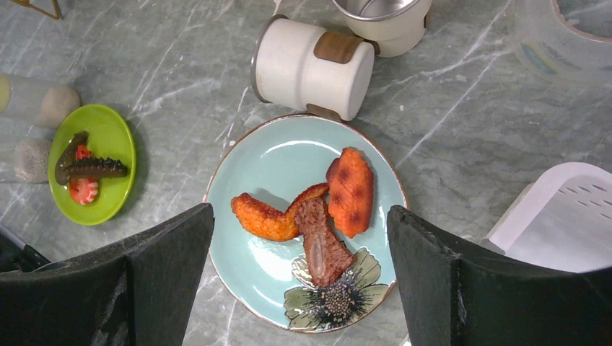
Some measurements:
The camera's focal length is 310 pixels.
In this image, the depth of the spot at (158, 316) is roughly 10 cm.
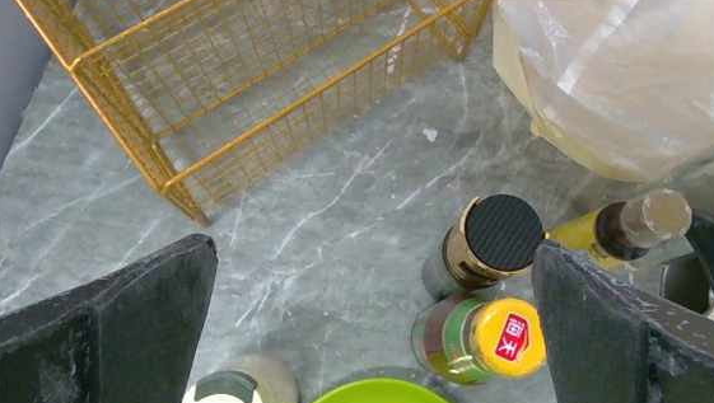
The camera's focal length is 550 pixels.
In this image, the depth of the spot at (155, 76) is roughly 46 cm.
